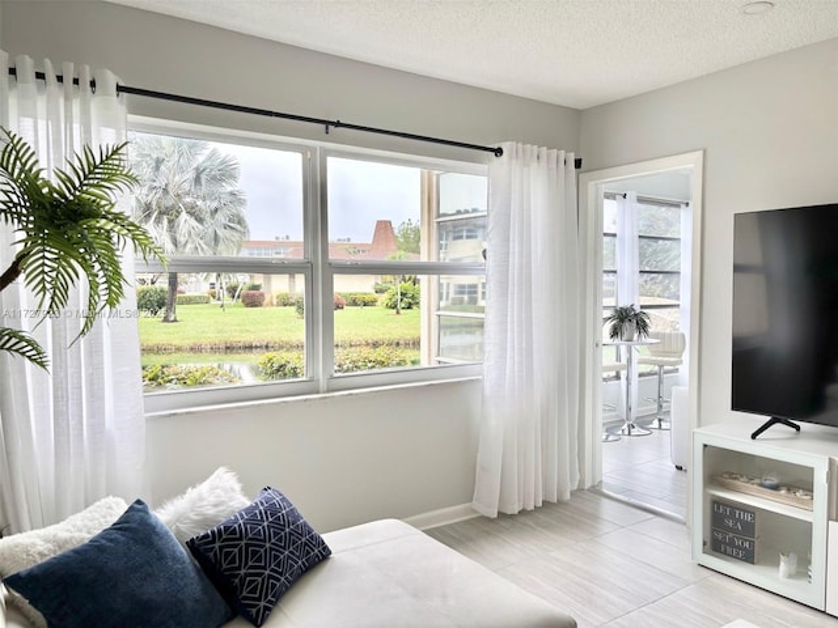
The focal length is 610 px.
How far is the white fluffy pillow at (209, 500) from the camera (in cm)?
203.1
